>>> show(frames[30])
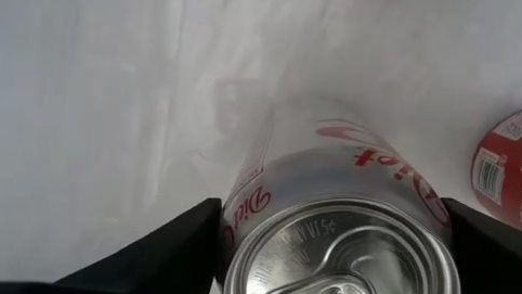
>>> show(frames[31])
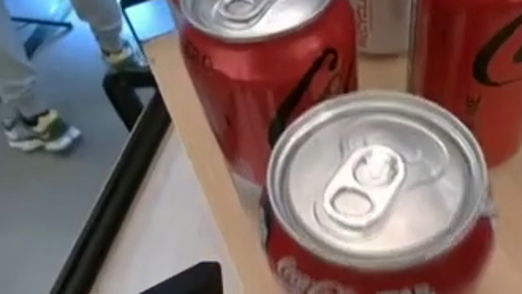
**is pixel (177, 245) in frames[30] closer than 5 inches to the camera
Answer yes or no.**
yes

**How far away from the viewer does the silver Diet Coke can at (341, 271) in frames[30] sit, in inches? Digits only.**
3.0

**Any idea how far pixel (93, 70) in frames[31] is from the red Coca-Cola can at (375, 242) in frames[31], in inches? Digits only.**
79.0

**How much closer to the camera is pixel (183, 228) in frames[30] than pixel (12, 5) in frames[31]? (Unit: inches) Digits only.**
89.7

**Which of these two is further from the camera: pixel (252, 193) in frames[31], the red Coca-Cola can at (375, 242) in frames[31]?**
pixel (252, 193) in frames[31]

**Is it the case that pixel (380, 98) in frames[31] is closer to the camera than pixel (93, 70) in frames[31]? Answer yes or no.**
yes

